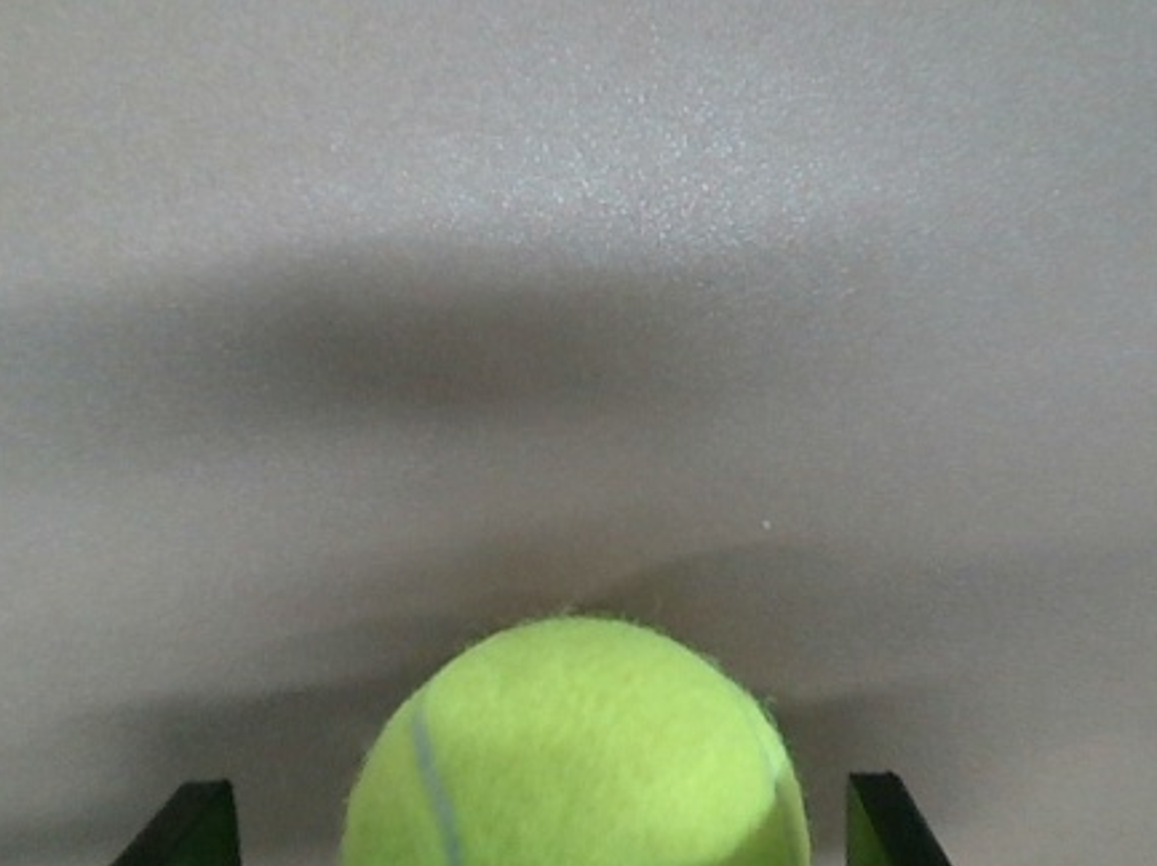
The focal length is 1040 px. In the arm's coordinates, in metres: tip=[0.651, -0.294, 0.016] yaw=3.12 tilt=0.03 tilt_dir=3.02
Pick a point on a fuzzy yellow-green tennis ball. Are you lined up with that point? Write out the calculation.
Fuzzy yellow-green tennis ball: pixel (573, 859)
Where the gripper would land: (545, 805)
Gap right in the picture ~ 0.005 m
Gap up in the picture ~ 0.009 m (as if seen from straight overhead; perspective puts the point's pixel below the landing spot)
Picture right, in the arm's axes = (cos(yaw), sin(yaw)) = (cos(3.12), sin(3.12)) = (-1.000, 0.022)
Picture up, in the arm's axes = (-sin(yaw), cos(yaw)) = (-0.022, -1.000)
Move = gap right * picture right + gap up * picture up = 0.005 * (-1.000, 0.022) + 0.009 * (-0.022, -1.000) = (-0.005, -0.009) m
Goal = tip + move = (0.651, -0.294) + (-0.005, -0.009) = (0.646, -0.303) m
Length of the move = sqrt((-0.005)**2 + (-0.009)**2) = 0.010 m
Lined up (within 0.02 m)? 0.010 < 0.02, so yes
